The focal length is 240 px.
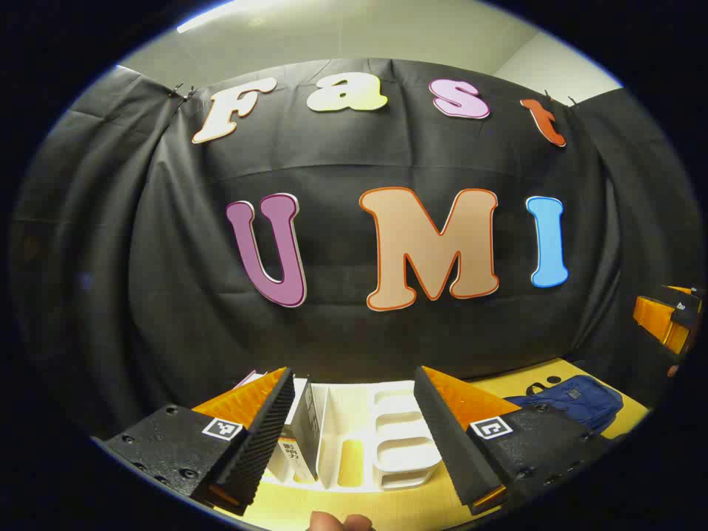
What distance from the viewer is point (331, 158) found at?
522 millimetres

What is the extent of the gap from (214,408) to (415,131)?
673 mm

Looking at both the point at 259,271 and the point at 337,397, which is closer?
the point at 337,397

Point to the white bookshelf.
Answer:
(391, 435)

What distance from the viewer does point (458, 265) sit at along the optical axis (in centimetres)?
53.0

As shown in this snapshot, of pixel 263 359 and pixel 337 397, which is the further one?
pixel 263 359

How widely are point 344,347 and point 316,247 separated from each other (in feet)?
0.962

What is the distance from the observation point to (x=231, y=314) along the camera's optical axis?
1.892ft

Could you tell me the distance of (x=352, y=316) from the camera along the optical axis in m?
0.559

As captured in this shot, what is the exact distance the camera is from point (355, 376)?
0.573 m

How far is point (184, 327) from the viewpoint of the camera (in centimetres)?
54.8

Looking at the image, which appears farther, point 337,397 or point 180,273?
point 180,273

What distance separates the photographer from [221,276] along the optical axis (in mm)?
575

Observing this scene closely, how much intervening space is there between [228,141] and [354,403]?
853mm

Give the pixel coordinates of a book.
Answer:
[304, 431]

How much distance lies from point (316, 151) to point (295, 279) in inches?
14.50

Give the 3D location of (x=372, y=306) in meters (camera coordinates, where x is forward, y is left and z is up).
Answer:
(0.546, -0.043, -0.109)

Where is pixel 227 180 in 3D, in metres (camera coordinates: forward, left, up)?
(0.557, 0.356, 0.273)

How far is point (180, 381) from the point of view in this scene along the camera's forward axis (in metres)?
0.515
